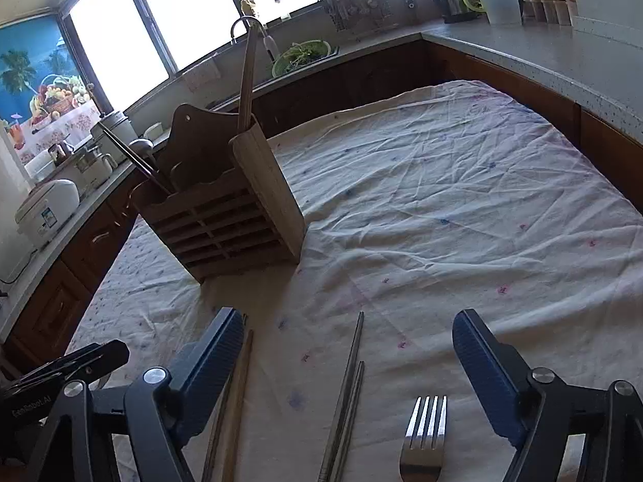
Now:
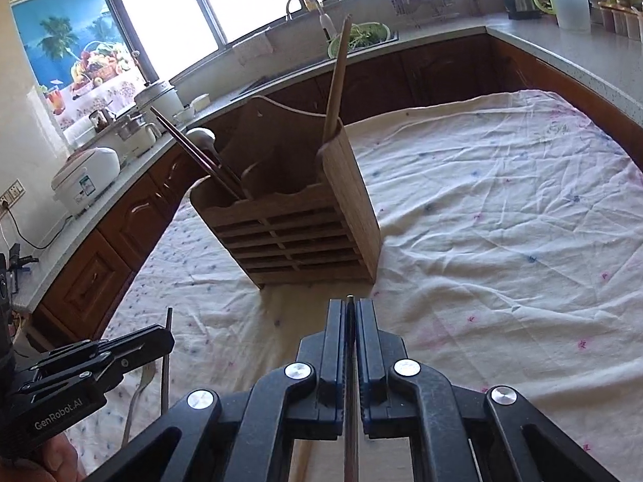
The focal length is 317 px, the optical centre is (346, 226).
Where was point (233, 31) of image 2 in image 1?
[182, 59]
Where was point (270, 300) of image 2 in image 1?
[208, 290]
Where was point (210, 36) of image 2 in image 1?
[160, 65]
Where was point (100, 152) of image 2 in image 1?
[60, 183]
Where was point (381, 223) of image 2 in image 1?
[306, 212]
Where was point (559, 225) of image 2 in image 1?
[473, 190]
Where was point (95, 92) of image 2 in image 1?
[53, 126]
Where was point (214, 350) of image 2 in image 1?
[160, 342]
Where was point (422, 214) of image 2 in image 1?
[343, 199]
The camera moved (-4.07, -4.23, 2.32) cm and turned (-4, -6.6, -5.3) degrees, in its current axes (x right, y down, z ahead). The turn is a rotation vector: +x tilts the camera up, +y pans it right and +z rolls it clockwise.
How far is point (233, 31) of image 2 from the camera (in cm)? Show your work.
Match in image 1: (182, 59)
Lens distortion: too large to triangulate
Depth ≈ 171.3 cm
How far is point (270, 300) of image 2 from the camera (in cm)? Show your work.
Match in image 1: (208, 290)
Lens distortion: too large to triangulate
Depth ≈ 32.7 cm
